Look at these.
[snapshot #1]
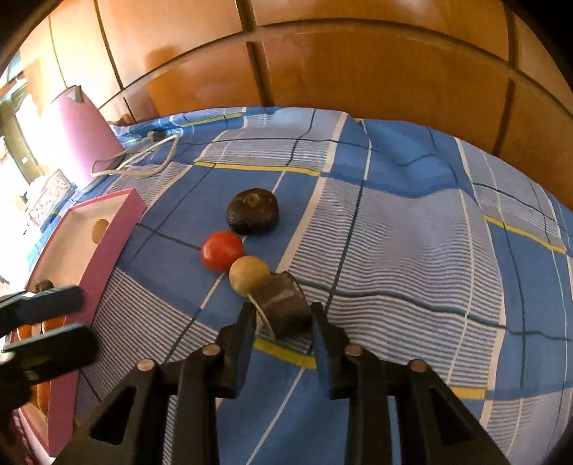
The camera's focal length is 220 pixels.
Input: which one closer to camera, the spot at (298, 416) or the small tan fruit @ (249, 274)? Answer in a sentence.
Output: For the spot at (298, 416) versus the small tan fruit @ (249, 274), closer to the camera is the spot at (298, 416).
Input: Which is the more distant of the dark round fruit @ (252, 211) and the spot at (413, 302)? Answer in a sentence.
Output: Of the dark round fruit @ (252, 211) and the spot at (413, 302), the one sitting further away is the dark round fruit @ (252, 211).
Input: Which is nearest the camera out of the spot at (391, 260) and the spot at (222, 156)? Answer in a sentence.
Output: Of the spot at (391, 260) and the spot at (222, 156), the one in front from the camera's view is the spot at (391, 260).
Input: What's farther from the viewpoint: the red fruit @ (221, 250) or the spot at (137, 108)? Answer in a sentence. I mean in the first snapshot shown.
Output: Out of the red fruit @ (221, 250) and the spot at (137, 108), the one further from the camera is the spot at (137, 108).
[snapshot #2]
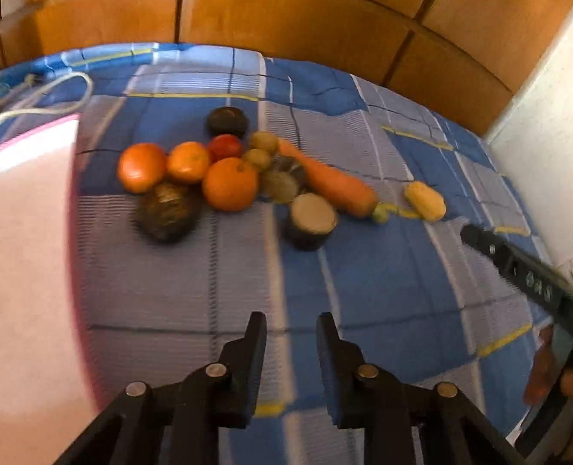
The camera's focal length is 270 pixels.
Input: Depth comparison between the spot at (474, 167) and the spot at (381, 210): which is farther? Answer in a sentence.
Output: In this photo, of the spot at (474, 167) and the spot at (381, 210), the more distant one is the spot at (474, 167).
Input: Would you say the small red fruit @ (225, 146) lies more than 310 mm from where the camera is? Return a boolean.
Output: false
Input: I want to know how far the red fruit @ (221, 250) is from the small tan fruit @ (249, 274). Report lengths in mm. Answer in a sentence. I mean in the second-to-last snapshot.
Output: The distance separating the red fruit @ (221, 250) and the small tan fruit @ (249, 274) is roughly 29 mm.
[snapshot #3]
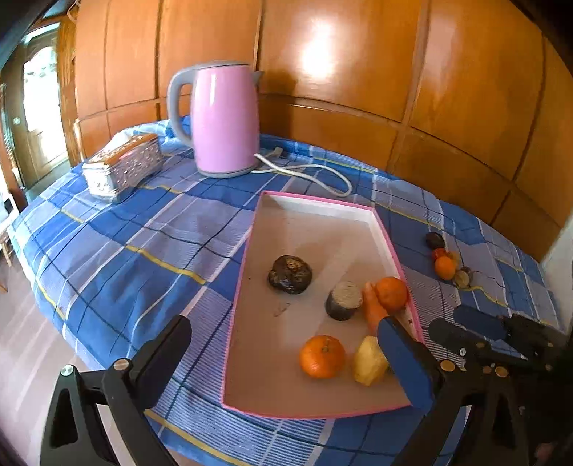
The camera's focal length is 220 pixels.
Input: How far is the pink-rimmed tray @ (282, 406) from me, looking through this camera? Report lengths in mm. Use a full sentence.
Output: The distance from the camera to the pink-rimmed tray @ (282, 406) comes out to 146 mm.
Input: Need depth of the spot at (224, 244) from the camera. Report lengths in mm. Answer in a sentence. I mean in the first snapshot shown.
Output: In camera coordinates, the spot at (224, 244) has a depth of 143 mm.
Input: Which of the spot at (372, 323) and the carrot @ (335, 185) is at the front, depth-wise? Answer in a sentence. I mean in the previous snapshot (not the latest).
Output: When the spot at (372, 323) and the carrot @ (335, 185) are compared by distance to the camera, the closer is the spot at (372, 323).
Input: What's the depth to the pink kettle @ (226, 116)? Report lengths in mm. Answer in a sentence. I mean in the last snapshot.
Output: The distance between the lens and the pink kettle @ (226, 116) is 374 mm.
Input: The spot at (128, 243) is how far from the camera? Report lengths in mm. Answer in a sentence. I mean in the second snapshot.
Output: From the lens, the spot at (128, 243) is about 161 mm away.
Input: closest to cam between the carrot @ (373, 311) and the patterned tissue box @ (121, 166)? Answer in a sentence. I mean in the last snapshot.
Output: In the comparison between the carrot @ (373, 311) and the patterned tissue box @ (121, 166), the closer to the camera is the carrot.
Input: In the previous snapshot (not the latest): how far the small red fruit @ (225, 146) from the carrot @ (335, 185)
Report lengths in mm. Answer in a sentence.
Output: A string stretched from the small red fruit @ (225, 146) to the carrot @ (335, 185) would measure 99 mm.
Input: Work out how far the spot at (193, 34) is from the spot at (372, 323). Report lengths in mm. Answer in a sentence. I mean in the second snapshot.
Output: Measured in 3D, the distance from the spot at (193, 34) to the spot at (372, 323) is 469 mm.
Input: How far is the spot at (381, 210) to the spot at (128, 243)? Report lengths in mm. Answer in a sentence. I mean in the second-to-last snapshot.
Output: As the crow flies, the spot at (381, 210) to the spot at (128, 243) is 202 mm.
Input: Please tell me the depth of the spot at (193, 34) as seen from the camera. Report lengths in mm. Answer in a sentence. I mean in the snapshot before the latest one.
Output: Relative to the camera, the spot at (193, 34) sits at a depth of 321 mm.
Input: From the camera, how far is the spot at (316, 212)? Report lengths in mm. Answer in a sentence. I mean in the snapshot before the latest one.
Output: The spot at (316, 212) lies at roughly 188 mm from the camera.
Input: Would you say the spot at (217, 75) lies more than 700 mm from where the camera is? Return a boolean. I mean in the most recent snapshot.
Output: false
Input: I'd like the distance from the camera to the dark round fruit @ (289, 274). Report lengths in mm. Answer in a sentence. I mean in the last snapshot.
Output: The camera depth at the dark round fruit @ (289, 274) is 232 mm.
